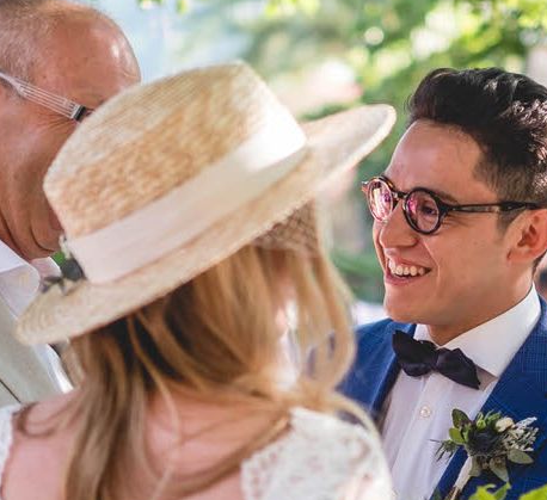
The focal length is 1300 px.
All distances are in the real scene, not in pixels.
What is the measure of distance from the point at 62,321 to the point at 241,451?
39 centimetres

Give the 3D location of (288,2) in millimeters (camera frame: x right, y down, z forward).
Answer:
(68, -1133, 6003)

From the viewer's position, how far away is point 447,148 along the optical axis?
3271mm

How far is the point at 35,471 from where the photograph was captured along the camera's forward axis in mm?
1958

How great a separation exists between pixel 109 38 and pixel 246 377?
1.45 meters

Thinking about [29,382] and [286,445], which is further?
[29,382]

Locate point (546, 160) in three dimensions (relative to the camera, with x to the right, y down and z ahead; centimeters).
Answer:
(69, -23, 332)

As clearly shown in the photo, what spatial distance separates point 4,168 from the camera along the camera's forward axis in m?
3.03

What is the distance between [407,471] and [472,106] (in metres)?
0.92

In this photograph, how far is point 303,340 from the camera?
1.99m

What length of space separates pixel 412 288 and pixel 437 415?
322mm

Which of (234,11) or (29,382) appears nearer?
(29,382)

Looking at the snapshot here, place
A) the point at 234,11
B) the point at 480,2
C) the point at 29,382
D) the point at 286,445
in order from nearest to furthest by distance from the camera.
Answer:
the point at 286,445
the point at 29,382
the point at 480,2
the point at 234,11

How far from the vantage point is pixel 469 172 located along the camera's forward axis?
10.6ft

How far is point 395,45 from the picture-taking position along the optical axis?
1346cm

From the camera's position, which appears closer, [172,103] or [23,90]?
[172,103]

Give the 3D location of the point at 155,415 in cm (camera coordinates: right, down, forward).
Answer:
(-17, 25, 191)

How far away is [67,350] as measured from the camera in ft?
7.04

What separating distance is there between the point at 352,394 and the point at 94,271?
1.56 meters

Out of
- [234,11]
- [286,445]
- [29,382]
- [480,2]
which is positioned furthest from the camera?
[234,11]

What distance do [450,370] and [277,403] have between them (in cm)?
135

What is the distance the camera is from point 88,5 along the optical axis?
318cm

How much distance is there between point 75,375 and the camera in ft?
6.78
